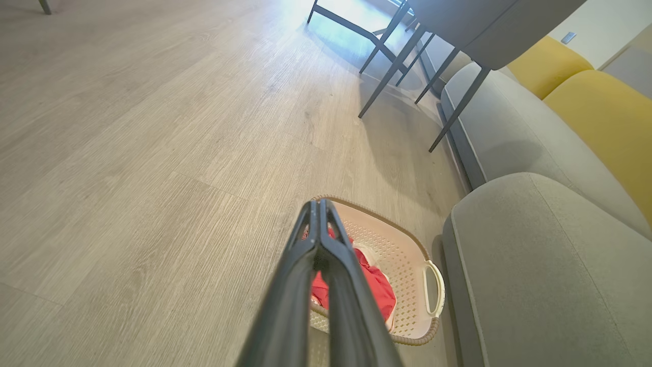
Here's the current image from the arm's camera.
### Which has the larger distance to the camera, the point at [481, 193] or the basket @ [407, 255]?
A) the point at [481, 193]
B) the basket @ [407, 255]
A

### Estimate how far from the lens the point at [325, 23] is.
A) 180.8 centimetres
B) 57.8 centimetres
C) 32.6 centimetres
D) 102.2 centimetres
A

### If I'm looking through this camera, how far away is the point at [450, 107]?
A) 60.9 centimetres
B) 96.0 centimetres
C) 38.7 centimetres
D) 151.2 centimetres
D

### Estimate depth: the point at [189, 286].
A) 138.2 centimetres
B) 24.7 centimetres
C) 77.8 centimetres
D) 43.8 centimetres
D

### Straight-line distance, the point at [481, 193] to the basket @ [407, 255]?
A) 29.9 centimetres
B) 18.2 centimetres
A

### The point at [142, 213] vs the point at [572, 117]: is the first one nearer the camera?
A) No
B) Yes
B

### Depth reading at the point at [138, 205]?
A) 49.8 centimetres
B) 33.8 centimetres
C) 73.2 centimetres
A

